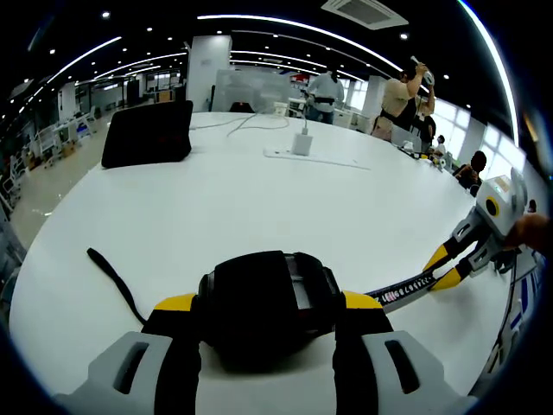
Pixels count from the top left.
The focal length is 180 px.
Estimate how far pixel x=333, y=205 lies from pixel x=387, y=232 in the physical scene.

Approx. 4.1 in.

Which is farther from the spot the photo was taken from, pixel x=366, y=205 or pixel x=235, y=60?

Pixel x=235, y=60.

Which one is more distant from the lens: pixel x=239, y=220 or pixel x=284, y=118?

Pixel x=284, y=118.

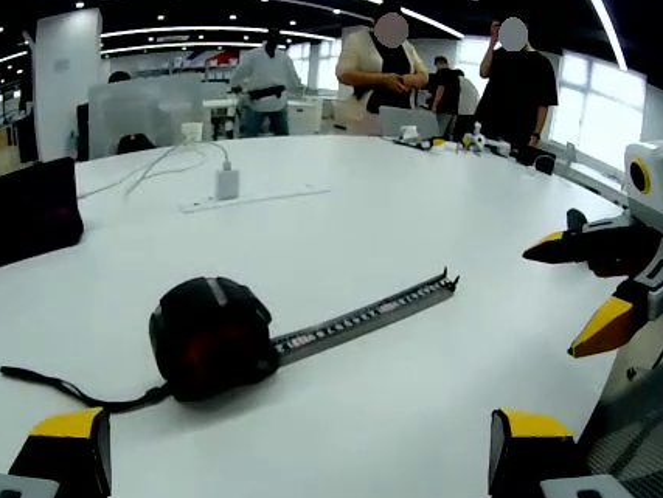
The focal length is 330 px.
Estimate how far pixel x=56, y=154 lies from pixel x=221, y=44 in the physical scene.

Approx. 153.1 in.

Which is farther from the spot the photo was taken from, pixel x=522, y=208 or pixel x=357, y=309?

Pixel x=522, y=208.

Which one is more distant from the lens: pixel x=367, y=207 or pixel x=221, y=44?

Pixel x=221, y=44.

